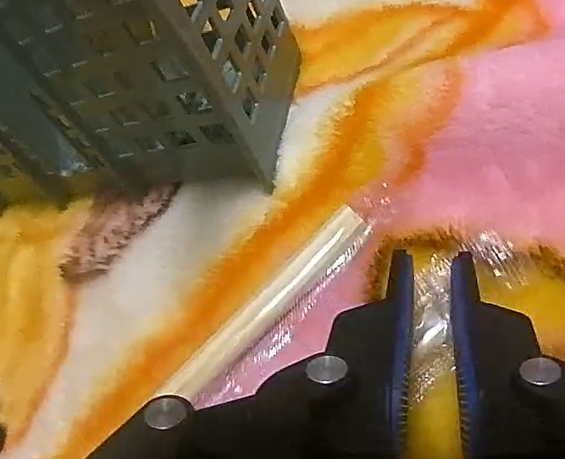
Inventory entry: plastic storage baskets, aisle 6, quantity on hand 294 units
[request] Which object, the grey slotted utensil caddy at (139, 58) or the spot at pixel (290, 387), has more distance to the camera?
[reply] the grey slotted utensil caddy at (139, 58)
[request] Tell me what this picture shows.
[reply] A dark two-fingered gripper is over a fuzzy orange, pink and white fabric, near a pale stick-like item in clear plastic and a grey container with square holes.
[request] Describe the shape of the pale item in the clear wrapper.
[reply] It is long, thin and straight, like a stick.
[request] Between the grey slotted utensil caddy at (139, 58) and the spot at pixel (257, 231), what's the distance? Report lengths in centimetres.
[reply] about 6.4 cm
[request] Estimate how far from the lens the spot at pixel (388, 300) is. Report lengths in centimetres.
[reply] about 10.8 cm
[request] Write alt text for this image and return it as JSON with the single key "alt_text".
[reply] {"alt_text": "Black gripper jaws above a colorful plush blanket, with a plastic-wrapped pale stick and a grey perforated basket nearby"}
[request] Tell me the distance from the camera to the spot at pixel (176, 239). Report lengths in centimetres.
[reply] about 17.8 cm
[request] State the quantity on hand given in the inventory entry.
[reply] The quantity on hand is 294 units.
